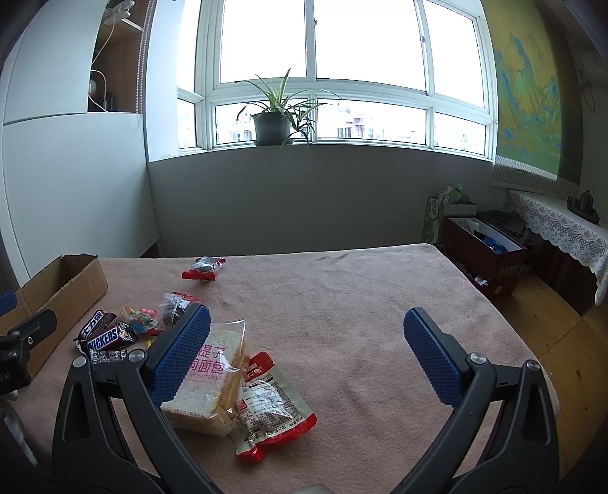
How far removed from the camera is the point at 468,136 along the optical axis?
1441 mm

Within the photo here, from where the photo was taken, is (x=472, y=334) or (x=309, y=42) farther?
(x=309, y=42)

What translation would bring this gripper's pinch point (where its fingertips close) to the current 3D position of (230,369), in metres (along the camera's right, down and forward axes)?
(-0.060, 0.065, 0.028)

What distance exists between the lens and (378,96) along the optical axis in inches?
51.97

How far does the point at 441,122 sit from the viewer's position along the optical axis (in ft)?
4.59

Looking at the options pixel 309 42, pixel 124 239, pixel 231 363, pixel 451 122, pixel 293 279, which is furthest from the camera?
pixel 451 122

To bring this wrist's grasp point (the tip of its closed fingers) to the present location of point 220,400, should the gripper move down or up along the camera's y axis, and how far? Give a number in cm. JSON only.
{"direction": "down", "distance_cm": 7.9}

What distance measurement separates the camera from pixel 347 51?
1.20 metres

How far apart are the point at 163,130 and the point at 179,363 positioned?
1038 millimetres

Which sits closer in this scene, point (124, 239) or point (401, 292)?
point (401, 292)

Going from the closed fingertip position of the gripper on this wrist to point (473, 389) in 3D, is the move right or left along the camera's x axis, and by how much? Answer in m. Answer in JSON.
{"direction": "right", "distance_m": 0.050}

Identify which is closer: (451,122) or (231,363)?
(231,363)

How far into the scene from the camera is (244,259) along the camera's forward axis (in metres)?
0.41

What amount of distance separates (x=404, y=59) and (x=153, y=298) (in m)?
1.94

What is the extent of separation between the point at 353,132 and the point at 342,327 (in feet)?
4.88

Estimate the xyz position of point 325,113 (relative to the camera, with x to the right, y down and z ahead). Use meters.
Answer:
(0.136, -0.842, 1.395)

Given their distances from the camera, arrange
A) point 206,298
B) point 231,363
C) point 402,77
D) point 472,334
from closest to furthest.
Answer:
point 231,363
point 472,334
point 206,298
point 402,77

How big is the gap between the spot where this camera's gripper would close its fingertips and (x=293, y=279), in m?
0.22

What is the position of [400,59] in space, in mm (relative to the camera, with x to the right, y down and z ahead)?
(695, -1310, 1216)

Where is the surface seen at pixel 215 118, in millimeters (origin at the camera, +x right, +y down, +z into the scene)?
(-597, -810, 1328)

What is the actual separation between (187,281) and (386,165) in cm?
73.9

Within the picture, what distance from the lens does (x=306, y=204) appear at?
0.82m

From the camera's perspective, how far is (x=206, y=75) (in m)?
1.16

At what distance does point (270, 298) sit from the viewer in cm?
30.8

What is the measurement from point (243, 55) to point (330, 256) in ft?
5.04

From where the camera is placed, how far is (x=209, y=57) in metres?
1.10

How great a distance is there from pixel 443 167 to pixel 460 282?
0.68 meters
